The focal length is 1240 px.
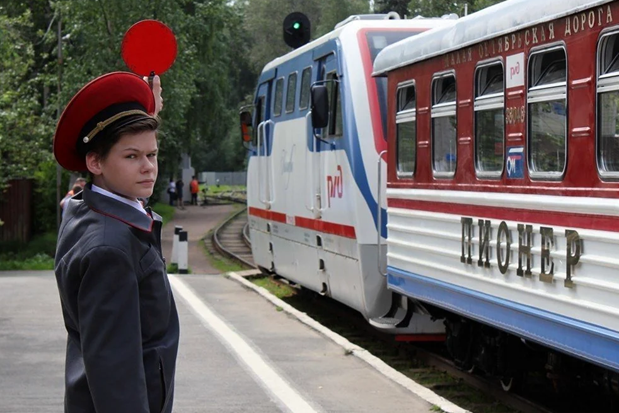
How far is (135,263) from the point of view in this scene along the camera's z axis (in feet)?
11.3

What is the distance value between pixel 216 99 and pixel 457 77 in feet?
124

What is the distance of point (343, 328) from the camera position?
16.2 m

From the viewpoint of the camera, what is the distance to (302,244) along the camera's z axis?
16.2 meters

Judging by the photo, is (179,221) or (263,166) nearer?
(263,166)

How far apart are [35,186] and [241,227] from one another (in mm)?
9996

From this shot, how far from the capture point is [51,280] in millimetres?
22457

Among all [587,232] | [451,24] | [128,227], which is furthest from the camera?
[451,24]

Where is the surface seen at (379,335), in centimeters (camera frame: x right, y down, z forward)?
(85, 156, 1503)

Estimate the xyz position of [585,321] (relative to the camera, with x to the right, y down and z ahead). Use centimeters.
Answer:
(166, 69, 743)

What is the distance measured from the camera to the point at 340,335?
15.1 meters

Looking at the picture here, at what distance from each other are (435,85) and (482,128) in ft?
4.35

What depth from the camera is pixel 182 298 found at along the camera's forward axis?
1777cm

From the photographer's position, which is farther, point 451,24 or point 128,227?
point 451,24

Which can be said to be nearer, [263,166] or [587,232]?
[587,232]

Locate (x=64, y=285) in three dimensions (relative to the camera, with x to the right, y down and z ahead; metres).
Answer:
(-0.68, 0.22, 3.47)

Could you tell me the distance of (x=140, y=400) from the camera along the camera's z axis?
3270 millimetres

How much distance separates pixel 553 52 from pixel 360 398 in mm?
3350

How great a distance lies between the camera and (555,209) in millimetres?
7932

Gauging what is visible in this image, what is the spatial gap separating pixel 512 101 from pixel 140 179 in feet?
18.5

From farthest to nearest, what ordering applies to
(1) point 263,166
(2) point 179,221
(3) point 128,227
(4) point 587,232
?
(2) point 179,221, (1) point 263,166, (4) point 587,232, (3) point 128,227

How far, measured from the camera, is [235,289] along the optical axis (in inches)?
770

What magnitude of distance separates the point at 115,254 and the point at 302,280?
13.2 metres
